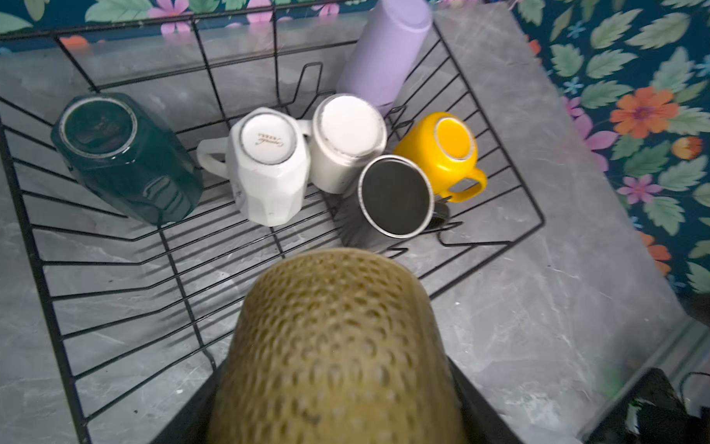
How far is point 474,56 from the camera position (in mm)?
536

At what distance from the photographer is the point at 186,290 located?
0.927ft

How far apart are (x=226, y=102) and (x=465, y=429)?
1.334 ft

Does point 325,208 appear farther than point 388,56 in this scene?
Yes

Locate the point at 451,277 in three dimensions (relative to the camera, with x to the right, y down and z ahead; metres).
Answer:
(0.141, 0.078, 0.395)

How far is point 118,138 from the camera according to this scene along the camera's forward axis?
177mm

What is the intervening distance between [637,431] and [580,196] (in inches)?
13.83

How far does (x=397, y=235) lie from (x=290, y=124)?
0.13 meters

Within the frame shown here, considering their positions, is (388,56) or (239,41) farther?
(239,41)

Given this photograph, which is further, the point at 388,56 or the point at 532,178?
the point at 532,178

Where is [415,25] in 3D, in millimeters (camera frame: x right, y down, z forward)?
(61, -189, 272)

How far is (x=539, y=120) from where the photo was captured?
0.55 meters

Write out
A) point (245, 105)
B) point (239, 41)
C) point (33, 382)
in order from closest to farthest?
1. point (33, 382)
2. point (245, 105)
3. point (239, 41)

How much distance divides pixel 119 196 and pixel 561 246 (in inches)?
24.54

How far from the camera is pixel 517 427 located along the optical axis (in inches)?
2.54

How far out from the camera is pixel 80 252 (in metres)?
0.26

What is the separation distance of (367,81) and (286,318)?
31.8cm

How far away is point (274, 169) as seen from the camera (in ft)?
0.68

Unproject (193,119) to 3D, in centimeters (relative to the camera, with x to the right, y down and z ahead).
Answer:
(-21.5, -12.7, 33.1)

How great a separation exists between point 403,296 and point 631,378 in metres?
0.62

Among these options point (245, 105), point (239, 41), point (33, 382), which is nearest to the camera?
point (33, 382)

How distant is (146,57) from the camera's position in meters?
0.33

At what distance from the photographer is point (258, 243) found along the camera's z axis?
31.8 cm
